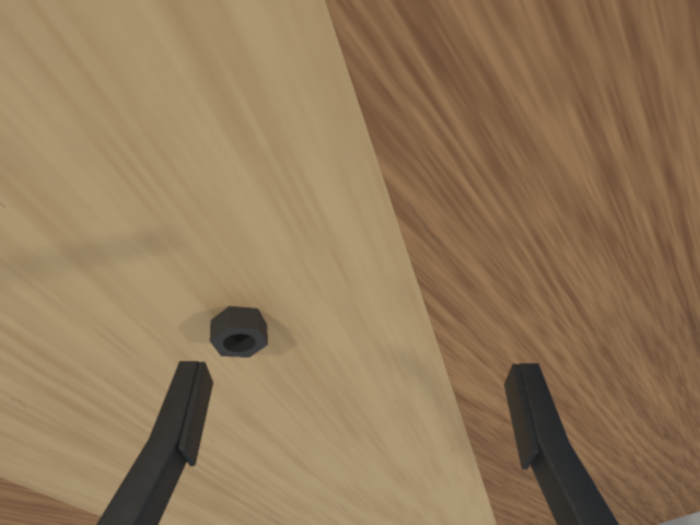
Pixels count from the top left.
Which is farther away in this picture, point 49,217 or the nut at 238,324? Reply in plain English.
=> Comparing how far point 49,217 and the nut at 238,324 are from the camera, the farther is the nut at 238,324.
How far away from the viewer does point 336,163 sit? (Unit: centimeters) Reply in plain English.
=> From the lens, point 336,163 is about 15.5 cm away.
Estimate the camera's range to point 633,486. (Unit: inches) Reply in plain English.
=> Point 633,486 is at a depth of 18.4 in.
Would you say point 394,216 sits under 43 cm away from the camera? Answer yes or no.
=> Yes
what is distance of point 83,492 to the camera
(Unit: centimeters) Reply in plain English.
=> The distance from the camera to point 83,492 is 30.0 cm.
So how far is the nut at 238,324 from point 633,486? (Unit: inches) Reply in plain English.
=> The 3D distance between the nut at 238,324 and point 633,486 comes to 17.5 in.
